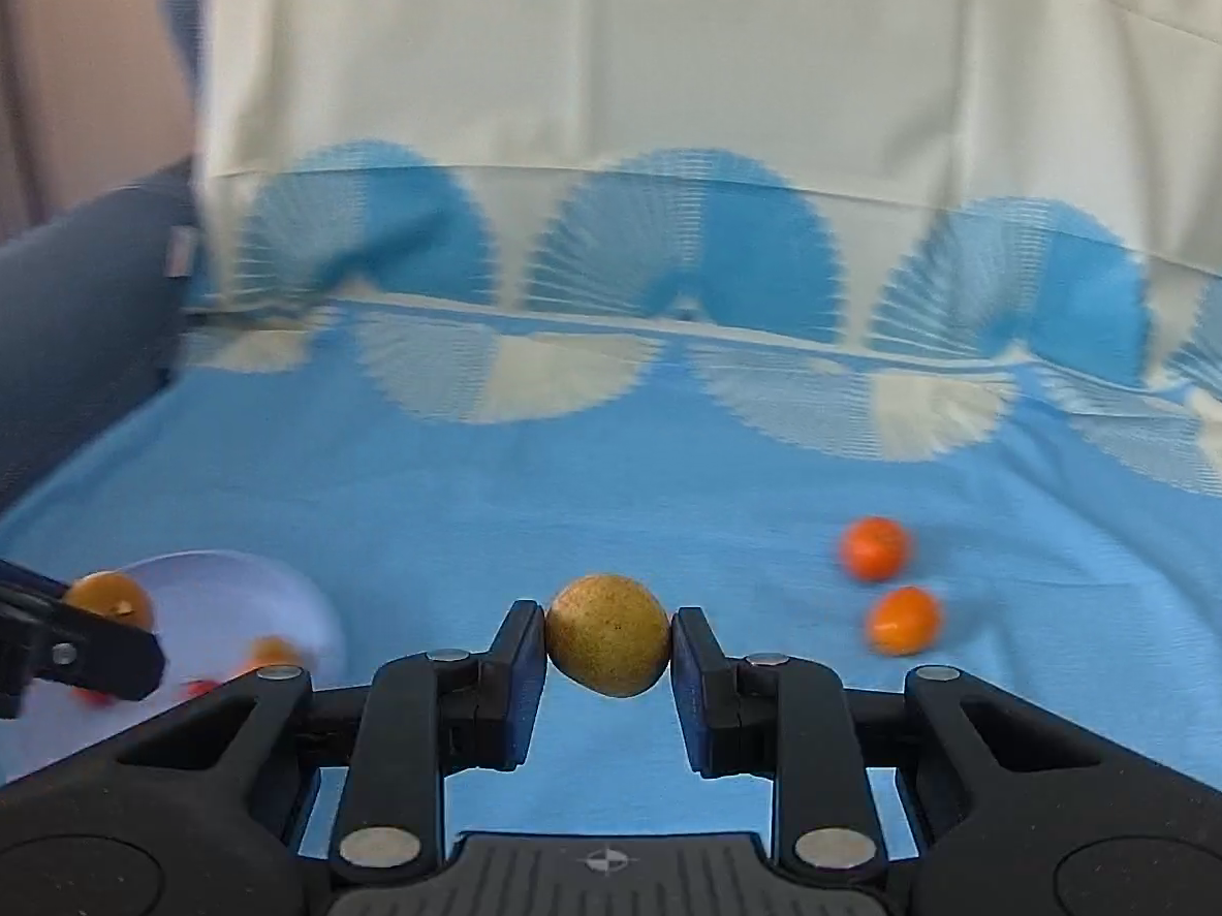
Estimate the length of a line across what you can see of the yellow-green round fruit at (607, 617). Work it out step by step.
Physical span ≈ 2.1 cm
Endpoints: (607, 574), (607, 696)
Span in the image = 696 − 574 = 122 px
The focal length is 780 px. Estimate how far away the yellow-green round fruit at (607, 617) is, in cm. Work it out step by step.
Depth = focal length × physical span ÷ span in the image = 780 × 2.1 ÷ 122 = 13.4 cm
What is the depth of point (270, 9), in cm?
57.8
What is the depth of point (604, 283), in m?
0.634
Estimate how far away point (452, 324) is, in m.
0.639
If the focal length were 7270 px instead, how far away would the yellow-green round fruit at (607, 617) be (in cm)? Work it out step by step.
Depth = focal length × physical span ÷ span in the image = 7270 × 2.1 ÷ 122 = 125.1 cm
